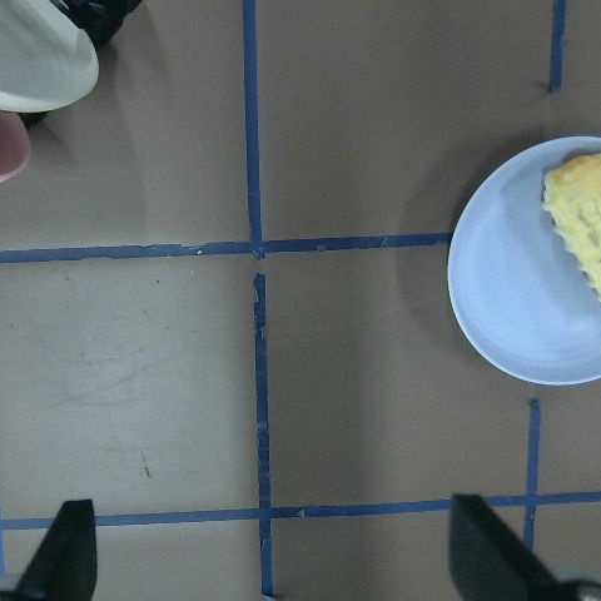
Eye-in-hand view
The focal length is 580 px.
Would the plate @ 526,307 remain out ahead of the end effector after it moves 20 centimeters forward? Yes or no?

Yes.

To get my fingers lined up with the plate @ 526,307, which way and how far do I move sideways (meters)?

0.242 meters right.

